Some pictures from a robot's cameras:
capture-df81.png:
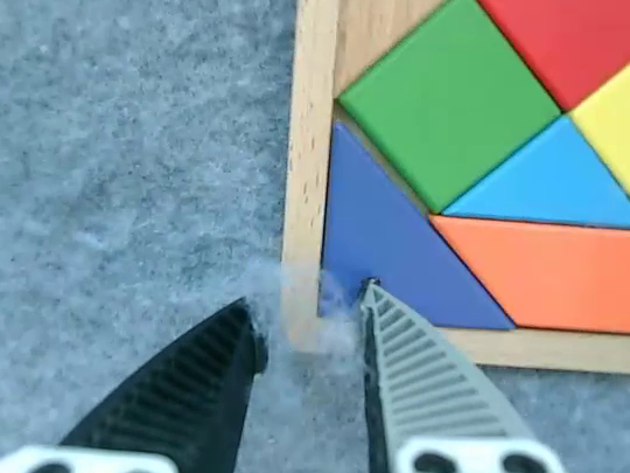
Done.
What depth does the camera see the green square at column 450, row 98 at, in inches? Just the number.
4.5
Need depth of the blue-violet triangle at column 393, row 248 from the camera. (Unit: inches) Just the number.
4.9
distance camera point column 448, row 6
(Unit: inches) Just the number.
4.4
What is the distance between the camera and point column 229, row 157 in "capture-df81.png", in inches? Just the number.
5.0
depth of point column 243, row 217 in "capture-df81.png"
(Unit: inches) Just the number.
5.2
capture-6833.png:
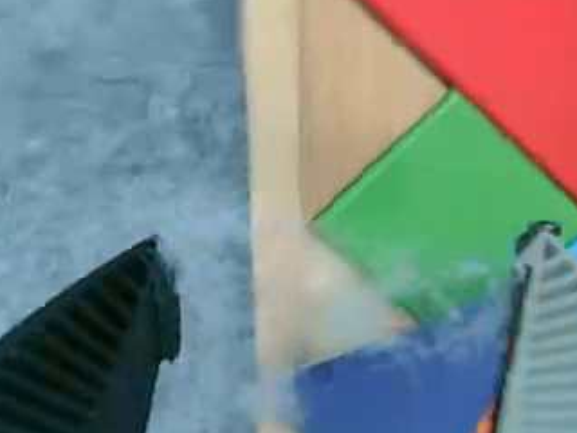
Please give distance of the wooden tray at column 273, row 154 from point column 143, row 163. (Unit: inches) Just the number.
1.0
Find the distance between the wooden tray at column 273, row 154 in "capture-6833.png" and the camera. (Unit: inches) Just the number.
5.6
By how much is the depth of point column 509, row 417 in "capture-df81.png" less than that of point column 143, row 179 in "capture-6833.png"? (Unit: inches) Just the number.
2.6
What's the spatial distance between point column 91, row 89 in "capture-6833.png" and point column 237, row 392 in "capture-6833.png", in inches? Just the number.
2.7
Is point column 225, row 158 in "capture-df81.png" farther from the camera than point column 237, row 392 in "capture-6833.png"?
No
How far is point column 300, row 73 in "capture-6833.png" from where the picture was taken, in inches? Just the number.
5.4
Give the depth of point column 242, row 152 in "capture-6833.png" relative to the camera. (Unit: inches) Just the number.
5.9
